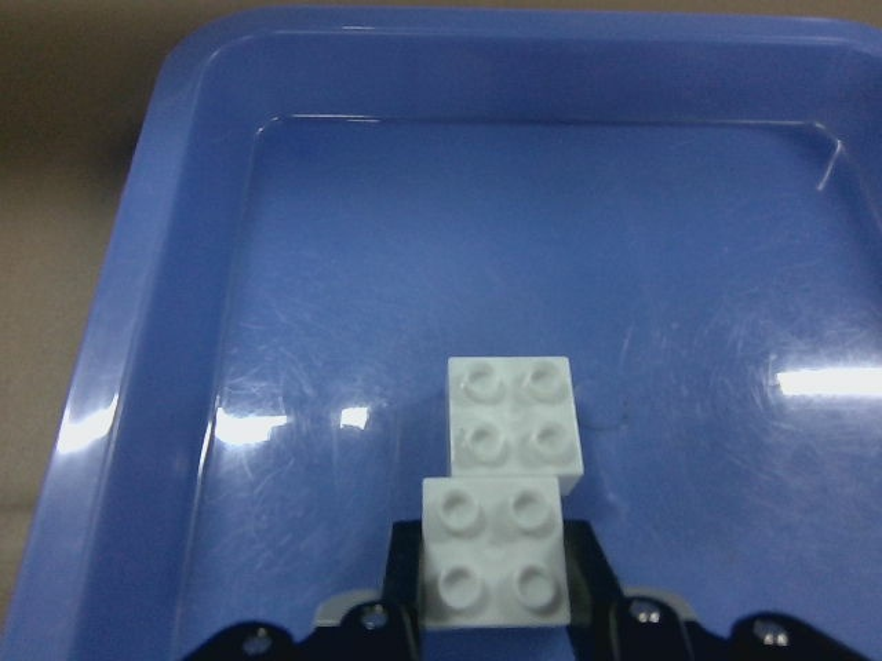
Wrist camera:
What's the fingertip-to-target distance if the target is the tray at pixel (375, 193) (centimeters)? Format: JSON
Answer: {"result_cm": 12.7}
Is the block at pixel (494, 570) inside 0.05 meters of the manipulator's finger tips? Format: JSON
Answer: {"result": true}
